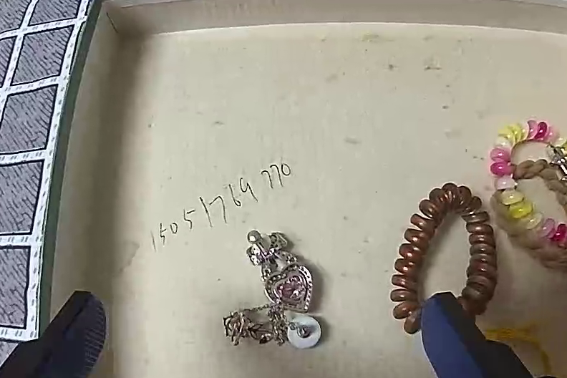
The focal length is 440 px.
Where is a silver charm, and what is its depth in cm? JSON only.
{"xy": [279, 321], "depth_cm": 16.0}
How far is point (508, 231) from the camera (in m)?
0.166
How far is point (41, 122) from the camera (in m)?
0.206
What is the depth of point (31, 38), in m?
0.230
